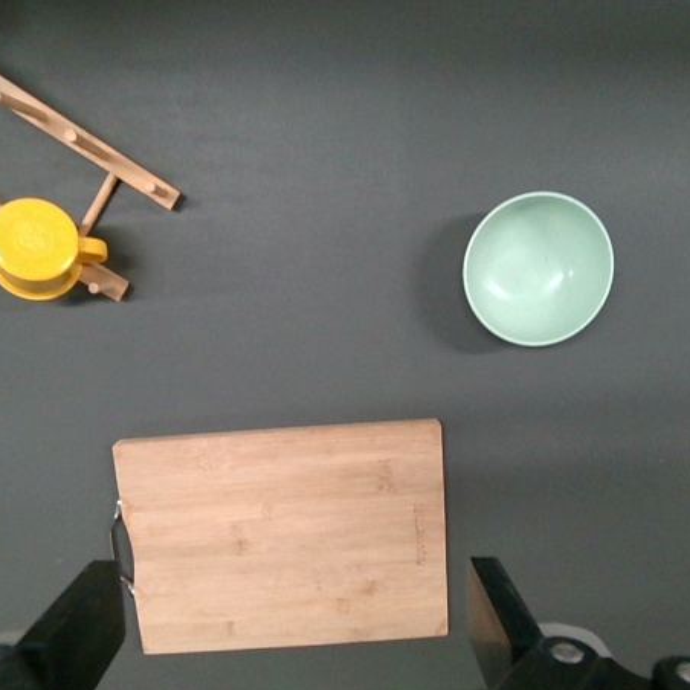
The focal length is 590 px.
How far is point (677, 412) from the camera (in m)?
0.604
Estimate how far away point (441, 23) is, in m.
0.537
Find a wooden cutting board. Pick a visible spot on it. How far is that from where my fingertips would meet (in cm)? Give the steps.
Where the fingertips would meet: pixel (297, 596), depth ~ 16.4 cm
Wooden cutting board: pixel (293, 535), depth ~ 61.1 cm
Ahead = object depth - fingertip depth = 61.1 - 16.4 = 44.7 cm
Right of the fingertips ~ -3.1 cm
Down from the fingertips ~ 10.5 cm
Total distance = sqrt(ahead**2 + right**2 + down**2) = sqrt(44.7**2 + (-3.1)**2 + 10.5**2) = 46.0 cm
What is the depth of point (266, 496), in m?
0.603
